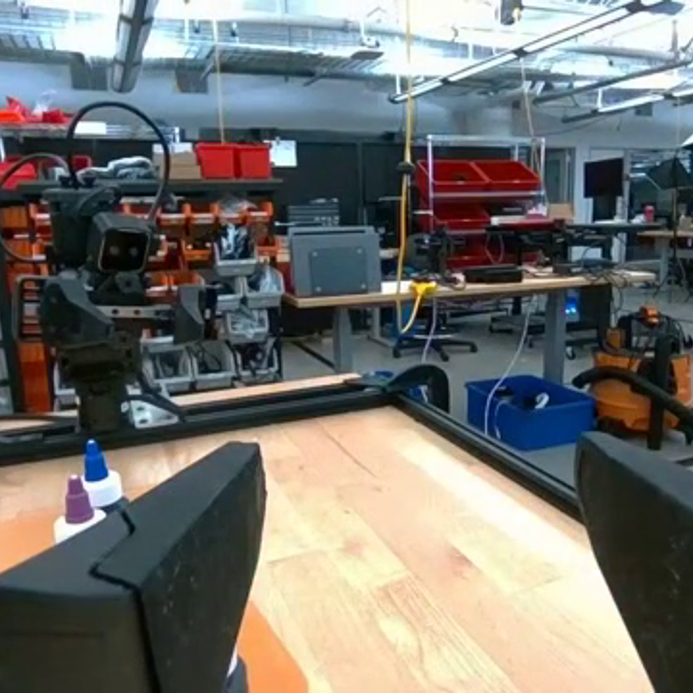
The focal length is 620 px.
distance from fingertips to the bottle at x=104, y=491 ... 0.34 m.
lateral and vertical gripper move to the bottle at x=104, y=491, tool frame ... 0.18 m left, 0.17 m down.
